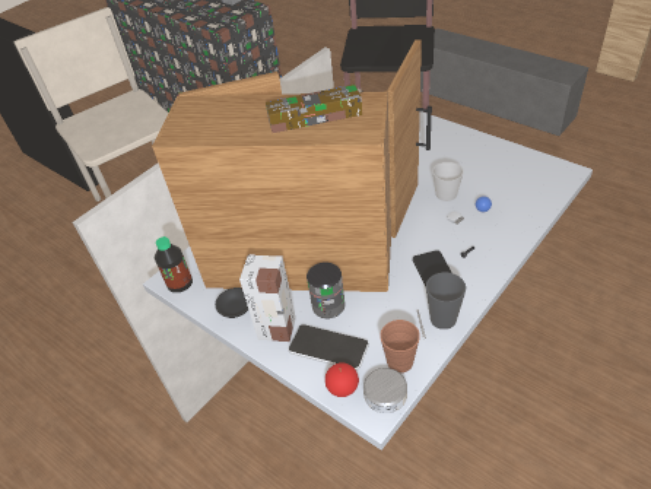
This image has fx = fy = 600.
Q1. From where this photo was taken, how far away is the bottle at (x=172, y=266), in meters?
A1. 1.34 m.

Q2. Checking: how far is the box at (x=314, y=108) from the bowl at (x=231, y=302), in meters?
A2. 0.50 m.

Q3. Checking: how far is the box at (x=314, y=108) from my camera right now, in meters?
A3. 1.10 m.

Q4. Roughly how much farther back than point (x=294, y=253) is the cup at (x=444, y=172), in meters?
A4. 0.26 m.

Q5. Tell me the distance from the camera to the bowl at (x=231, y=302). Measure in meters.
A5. 1.36 m.

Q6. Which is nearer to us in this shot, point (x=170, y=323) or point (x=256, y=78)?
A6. Point (x=256, y=78).

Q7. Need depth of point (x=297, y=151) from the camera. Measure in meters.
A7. 1.09 m.

